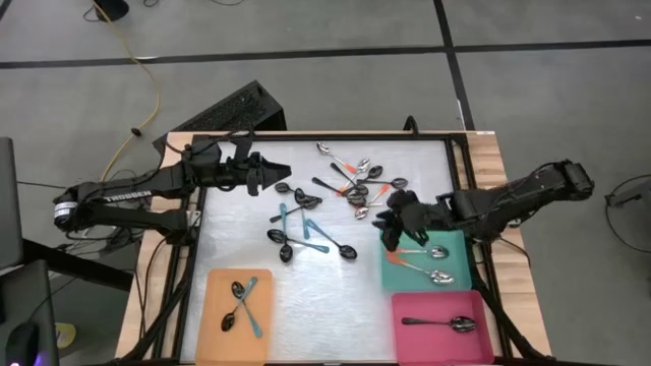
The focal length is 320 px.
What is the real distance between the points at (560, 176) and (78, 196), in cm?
99.9
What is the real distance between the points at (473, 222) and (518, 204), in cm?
21.8
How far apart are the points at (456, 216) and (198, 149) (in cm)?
56.5
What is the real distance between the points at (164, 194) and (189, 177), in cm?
7.7
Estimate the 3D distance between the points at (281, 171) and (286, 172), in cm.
1.3
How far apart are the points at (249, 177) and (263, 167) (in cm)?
5.9
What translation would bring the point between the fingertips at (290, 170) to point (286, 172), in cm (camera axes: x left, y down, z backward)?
0.7, 0.6, 2.4
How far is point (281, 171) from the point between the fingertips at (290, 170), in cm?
3.5
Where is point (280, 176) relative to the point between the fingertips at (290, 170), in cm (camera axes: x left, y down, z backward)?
2.1, 1.5, 2.8
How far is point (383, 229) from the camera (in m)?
0.780
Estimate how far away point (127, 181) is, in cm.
70.2
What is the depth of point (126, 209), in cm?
81.5
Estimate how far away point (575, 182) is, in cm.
69.4
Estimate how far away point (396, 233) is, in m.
0.779
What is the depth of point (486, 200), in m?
0.689
